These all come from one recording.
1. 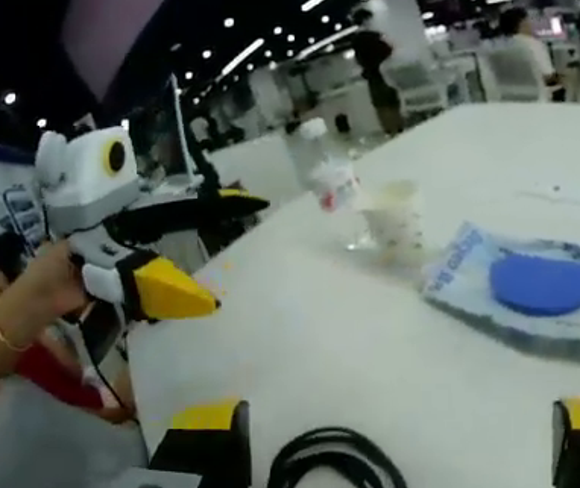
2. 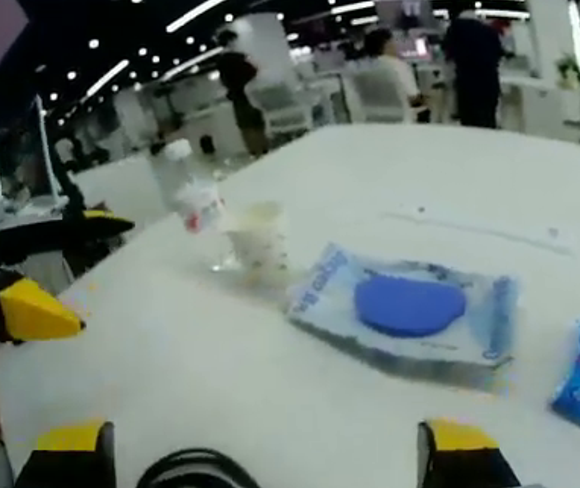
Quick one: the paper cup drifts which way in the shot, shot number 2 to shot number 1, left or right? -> right
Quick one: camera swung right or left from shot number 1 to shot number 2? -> right
